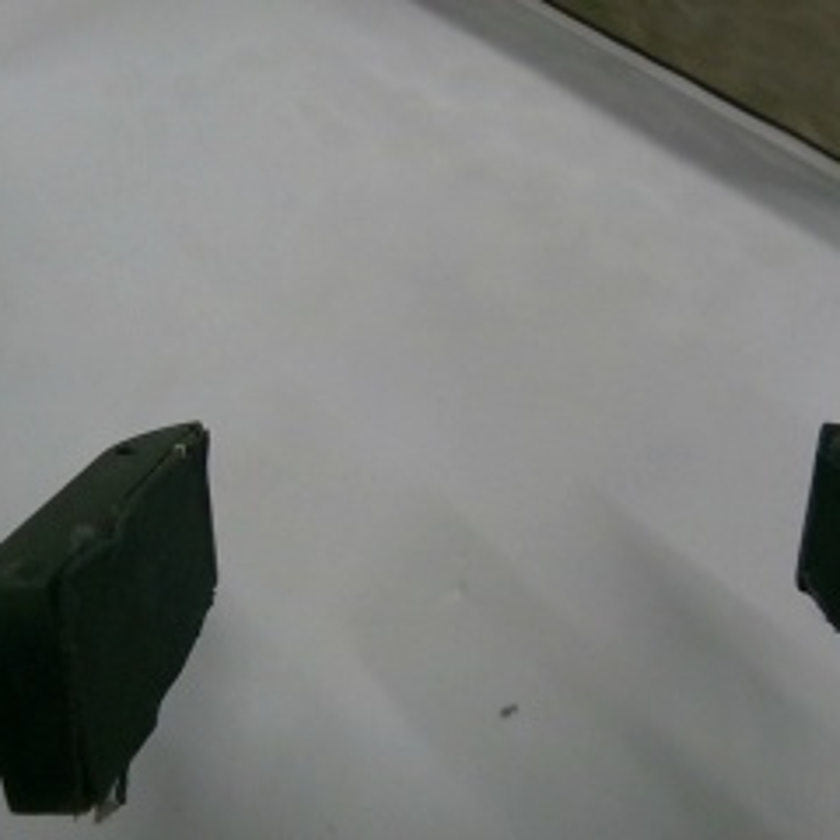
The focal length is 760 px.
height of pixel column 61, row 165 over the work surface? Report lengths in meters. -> 0.00
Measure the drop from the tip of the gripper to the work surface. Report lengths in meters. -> 0.02
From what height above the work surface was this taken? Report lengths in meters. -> 0.12
